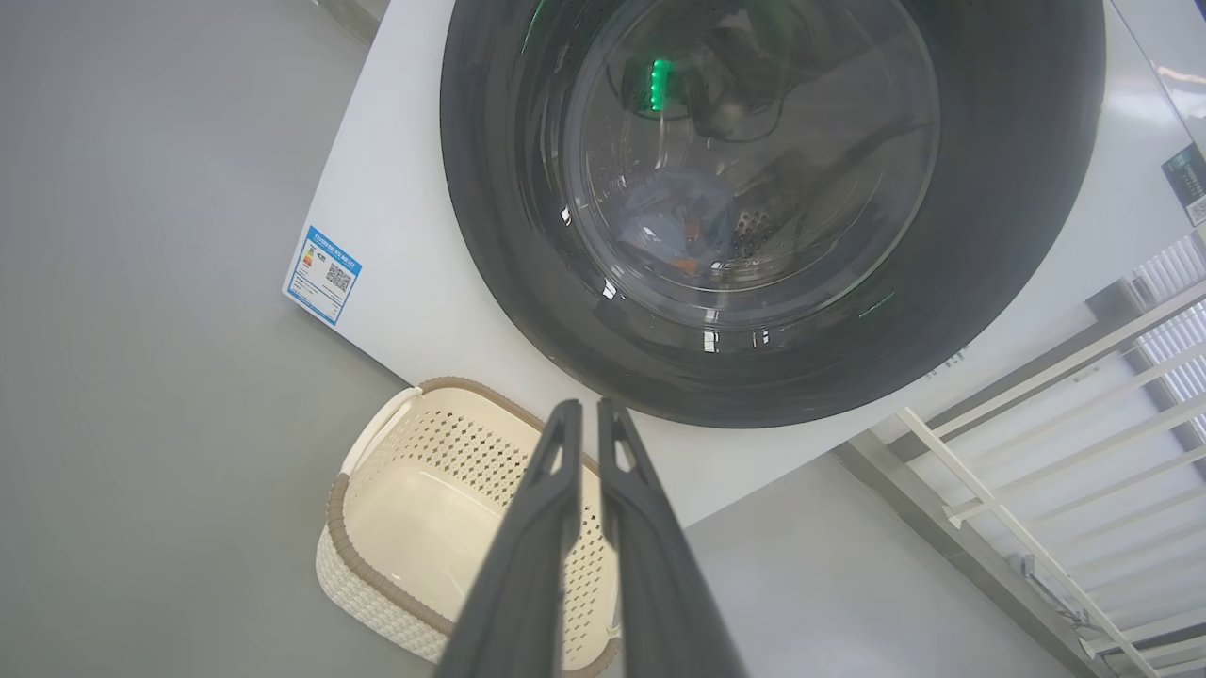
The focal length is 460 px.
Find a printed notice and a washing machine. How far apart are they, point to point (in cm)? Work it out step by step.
Printed notice: pixel (324, 271), depth: about 51.0 cm
Washing machine: pixel (751, 215), depth: about 40.1 cm
Gap in the image plane: about 44.8 cm
Depth gap = 51.0 - 40.1 = 10.9 cm
Distance = sqrt(gap in the image plane^2 + depth gap^2) = sqrt(44.8^2 + 10.9^2) = 46.1 cm
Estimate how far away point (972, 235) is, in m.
0.345
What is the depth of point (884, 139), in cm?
35.1
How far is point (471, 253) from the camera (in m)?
0.426
